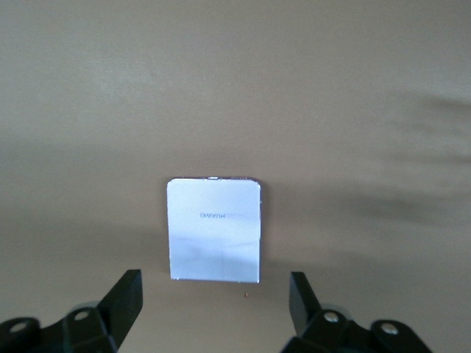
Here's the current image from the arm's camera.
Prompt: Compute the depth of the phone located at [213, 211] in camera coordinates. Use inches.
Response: About 8.9 inches from the camera.

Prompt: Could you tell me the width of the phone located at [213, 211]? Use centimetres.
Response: 7.4 centimetres wide.

